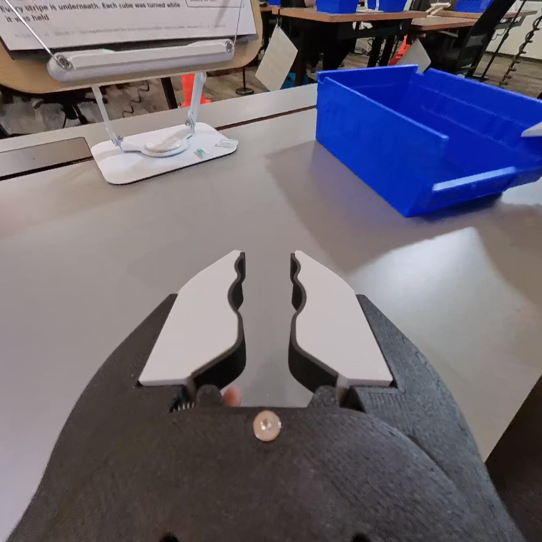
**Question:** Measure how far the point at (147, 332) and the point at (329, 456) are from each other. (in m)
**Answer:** 0.064 m

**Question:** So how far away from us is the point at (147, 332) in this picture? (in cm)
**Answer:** 7.7 cm

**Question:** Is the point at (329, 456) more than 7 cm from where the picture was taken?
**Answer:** nope

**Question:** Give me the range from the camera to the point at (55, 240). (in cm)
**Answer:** 26.7 cm

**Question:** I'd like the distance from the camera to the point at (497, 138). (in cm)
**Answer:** 33.5 cm

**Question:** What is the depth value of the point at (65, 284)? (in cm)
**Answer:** 22.8 cm

